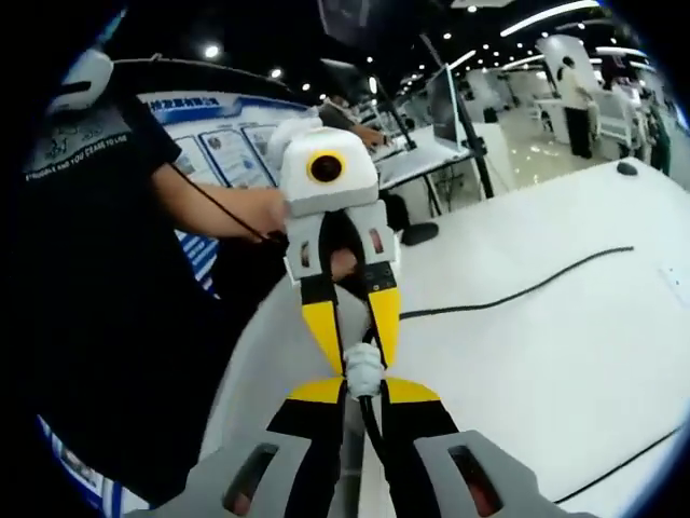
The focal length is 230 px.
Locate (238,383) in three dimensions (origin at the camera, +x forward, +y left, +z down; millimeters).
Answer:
(225, 140, 140)

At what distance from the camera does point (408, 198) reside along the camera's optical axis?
5.442 ft

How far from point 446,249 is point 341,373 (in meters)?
0.411

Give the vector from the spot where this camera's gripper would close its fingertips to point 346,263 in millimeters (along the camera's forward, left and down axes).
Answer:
(84, 12, -66)

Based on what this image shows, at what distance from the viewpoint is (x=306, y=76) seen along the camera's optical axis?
10.316ft

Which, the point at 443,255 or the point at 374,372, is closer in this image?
the point at 374,372

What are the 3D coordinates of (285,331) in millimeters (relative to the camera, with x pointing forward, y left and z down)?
(315, 102, 93)

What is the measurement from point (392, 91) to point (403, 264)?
575.5cm

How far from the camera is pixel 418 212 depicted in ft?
5.667

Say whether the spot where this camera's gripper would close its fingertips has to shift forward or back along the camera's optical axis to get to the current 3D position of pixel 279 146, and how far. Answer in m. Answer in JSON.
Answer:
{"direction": "forward", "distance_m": 0.028}

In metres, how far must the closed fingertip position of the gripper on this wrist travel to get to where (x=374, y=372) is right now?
0.018

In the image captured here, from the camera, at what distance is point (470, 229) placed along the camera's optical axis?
1.590ft

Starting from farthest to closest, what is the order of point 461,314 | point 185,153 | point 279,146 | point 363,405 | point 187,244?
point 185,153 → point 187,244 → point 461,314 → point 279,146 → point 363,405

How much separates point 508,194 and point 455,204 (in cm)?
175.7

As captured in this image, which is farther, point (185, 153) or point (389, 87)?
point (389, 87)

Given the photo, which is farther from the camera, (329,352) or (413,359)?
(413,359)

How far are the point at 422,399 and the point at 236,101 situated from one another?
10.586ft

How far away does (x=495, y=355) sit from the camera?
24.3 centimetres

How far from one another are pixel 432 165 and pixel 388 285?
1.638ft

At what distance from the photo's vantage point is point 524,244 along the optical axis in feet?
1.178

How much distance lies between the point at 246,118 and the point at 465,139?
2.700m

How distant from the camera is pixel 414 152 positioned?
769 millimetres

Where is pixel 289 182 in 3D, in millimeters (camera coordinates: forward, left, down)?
(152, 47, -61)

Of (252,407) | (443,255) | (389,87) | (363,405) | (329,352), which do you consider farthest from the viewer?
(389,87)

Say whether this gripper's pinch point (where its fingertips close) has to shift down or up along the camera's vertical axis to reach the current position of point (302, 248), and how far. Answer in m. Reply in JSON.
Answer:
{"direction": "up", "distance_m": 0.076}

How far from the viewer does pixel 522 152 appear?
250.1cm

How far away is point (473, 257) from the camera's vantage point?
0.410 meters
